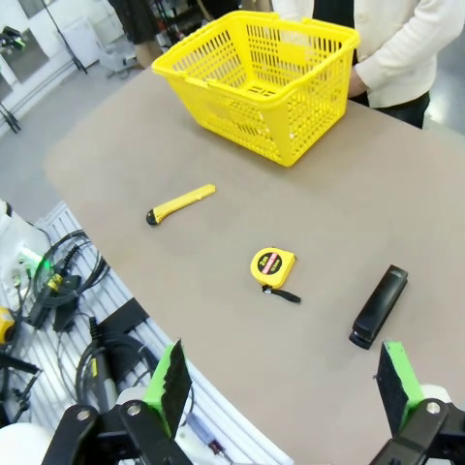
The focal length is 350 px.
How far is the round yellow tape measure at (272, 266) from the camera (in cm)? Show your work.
Real span ≈ 7.2 cm
Edge pixels: (270, 247), (276, 293)
Apparent span = √((276 - 270)² + (293 - 247)²) = 46 px
Depth = focal length × real span / apparent span = 350 × 7.2 / 46 = 54.8 cm
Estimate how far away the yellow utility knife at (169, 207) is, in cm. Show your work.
Real span ≈ 14.3 cm
Edge pixels: (146, 221), (211, 184)
Apparent span = √((211 - 146)² + (221 - 184)²) = 75 px
Depth = focal length × real span / apparent span = 350 × 14.3 / 75 = 66.7 cm
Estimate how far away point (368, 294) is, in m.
0.50
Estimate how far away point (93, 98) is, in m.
2.89
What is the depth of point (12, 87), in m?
2.95
